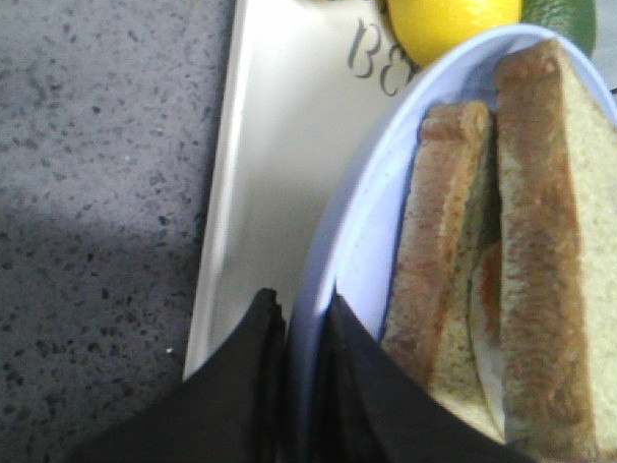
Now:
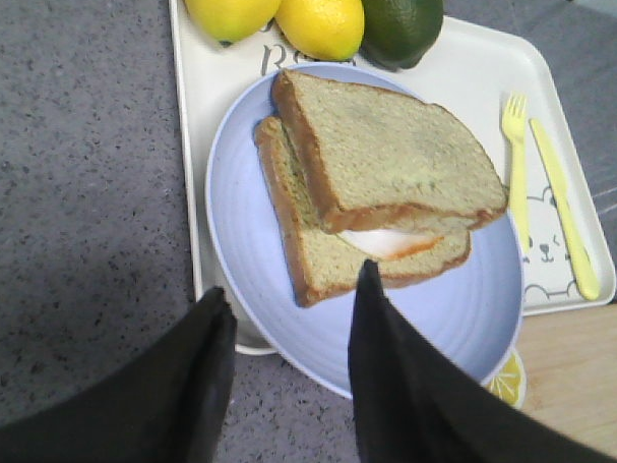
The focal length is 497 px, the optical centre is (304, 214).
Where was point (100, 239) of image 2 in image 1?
[14, 293]
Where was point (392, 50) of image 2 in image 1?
hidden
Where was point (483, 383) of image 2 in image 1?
out of view
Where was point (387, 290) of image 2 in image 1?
hidden
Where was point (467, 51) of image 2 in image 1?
hidden
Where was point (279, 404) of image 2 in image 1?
out of view
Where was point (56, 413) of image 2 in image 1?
on the gripper
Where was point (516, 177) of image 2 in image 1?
hidden
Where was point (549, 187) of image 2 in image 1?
hidden
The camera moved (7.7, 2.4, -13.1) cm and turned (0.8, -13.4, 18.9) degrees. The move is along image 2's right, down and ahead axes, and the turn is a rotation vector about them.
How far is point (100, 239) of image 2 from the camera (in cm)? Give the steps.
Match in image 1: (14, 293)
Lens distortion: small
With the camera's turn undone = (14, 293) rotated by (-0.8, 13.4, -18.9) degrees = (188, 356)
Parallax in y = 356 - 239 = 117 px
Pixels from centre = 356 - 214 = 142 px
Depth = (focal length × move down - pixels from centre × move ahead) / parallax = (497 × 2.4 - 142 × (-13.1)) / 117 = (1192.8 - (-1860.2)) / 117 = 3053 / 117 = 26.1 cm
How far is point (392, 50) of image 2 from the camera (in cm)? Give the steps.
Match in image 1: hidden, so can't triangulate
Depth ≈ 35.9 cm
